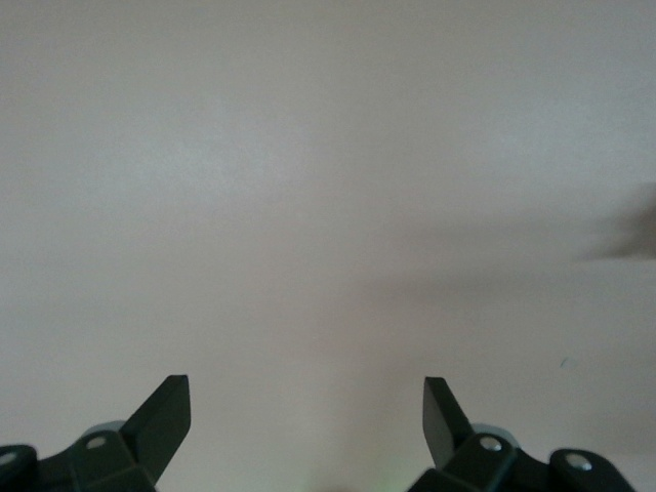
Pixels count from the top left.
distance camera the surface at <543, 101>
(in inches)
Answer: approximately 23.3 in
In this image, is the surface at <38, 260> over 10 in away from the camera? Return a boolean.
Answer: true
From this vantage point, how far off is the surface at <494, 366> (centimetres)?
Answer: approximately 65.6 cm
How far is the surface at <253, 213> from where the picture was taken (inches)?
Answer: approximately 24.7 in
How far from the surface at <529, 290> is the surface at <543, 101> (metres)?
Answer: approximately 0.291 m
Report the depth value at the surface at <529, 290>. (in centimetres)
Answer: approximately 63.6 cm
